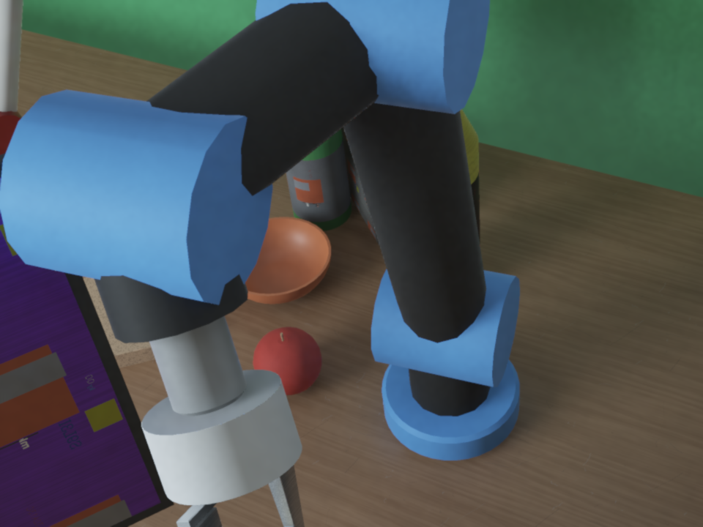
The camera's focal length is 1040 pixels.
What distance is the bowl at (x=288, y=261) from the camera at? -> about 118.1 cm
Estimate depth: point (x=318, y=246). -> about 116.9 cm
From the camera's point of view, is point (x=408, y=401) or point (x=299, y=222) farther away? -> point (x=299, y=222)
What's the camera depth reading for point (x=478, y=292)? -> about 85.1 cm
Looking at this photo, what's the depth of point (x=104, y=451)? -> about 74.7 cm
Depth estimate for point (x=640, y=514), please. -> about 92.0 cm
